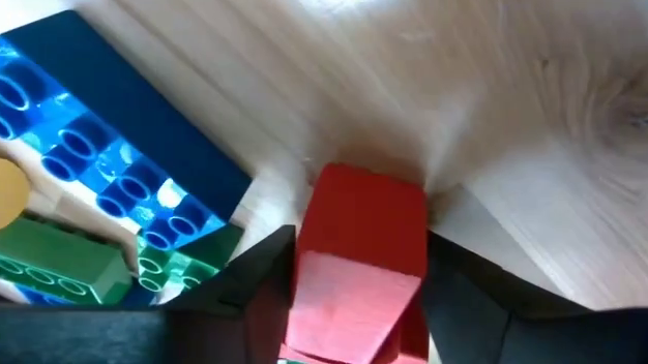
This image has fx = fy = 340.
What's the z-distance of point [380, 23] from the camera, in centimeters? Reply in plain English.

The distance from the camera to point [380, 23] comes out to 6.5cm.

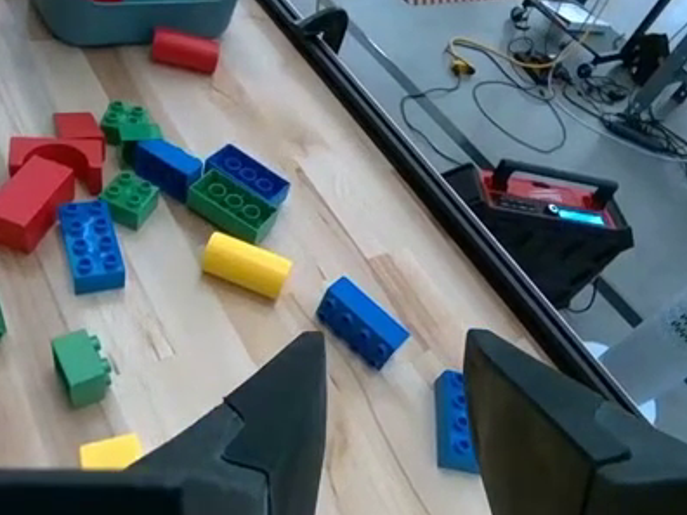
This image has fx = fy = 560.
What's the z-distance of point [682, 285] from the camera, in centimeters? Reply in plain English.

The distance from the camera to point [682, 285] comes out to 223.5cm.

